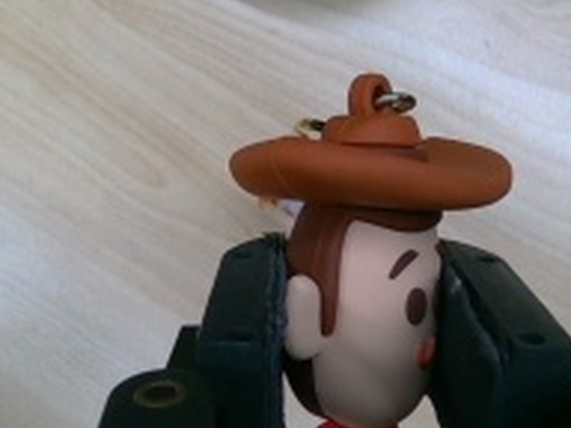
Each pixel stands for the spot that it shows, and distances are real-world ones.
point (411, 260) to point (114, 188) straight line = 19.9 centimeters
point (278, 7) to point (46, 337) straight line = 16.8 centimeters
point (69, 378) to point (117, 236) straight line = 6.3 centimeters
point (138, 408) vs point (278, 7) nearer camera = point (138, 408)
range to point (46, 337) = 26.9 centimeters
